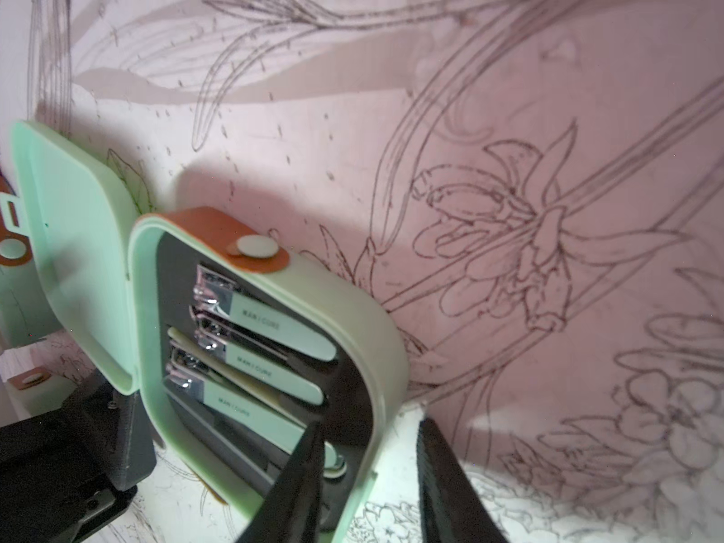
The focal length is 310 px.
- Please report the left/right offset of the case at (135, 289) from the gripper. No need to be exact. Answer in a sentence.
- The left-right offset of the case at (135, 289) with respect to the end effector is 9 centimetres left.
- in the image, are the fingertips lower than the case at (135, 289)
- Yes.
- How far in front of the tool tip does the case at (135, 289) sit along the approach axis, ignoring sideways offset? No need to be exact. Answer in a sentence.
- Along the gripper's pointing direction, the case at (135, 289) lies ahead of the fingertips by 4 centimetres.
